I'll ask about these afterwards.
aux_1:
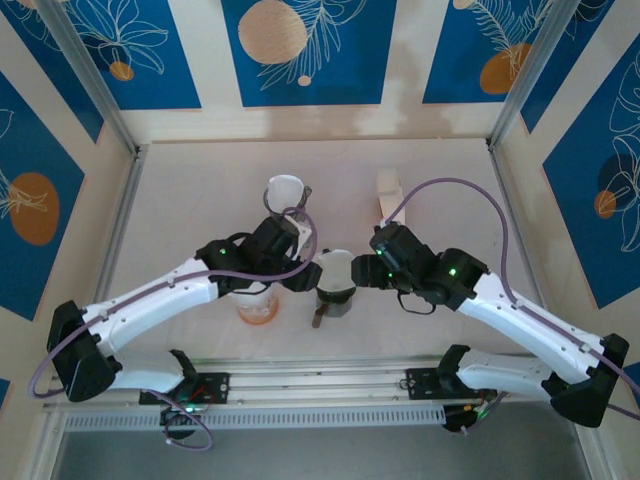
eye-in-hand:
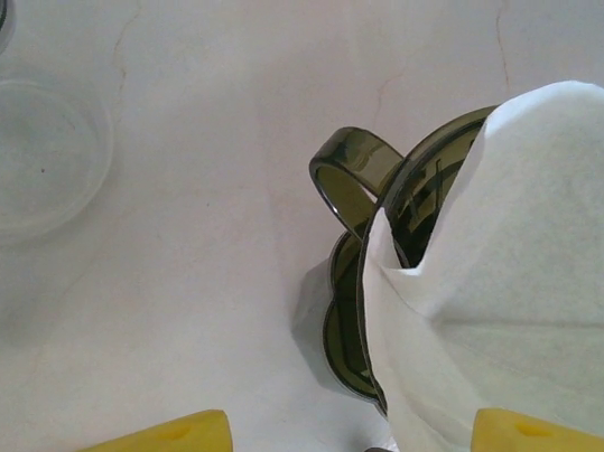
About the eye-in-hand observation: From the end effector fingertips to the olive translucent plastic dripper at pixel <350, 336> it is 7.6cm.
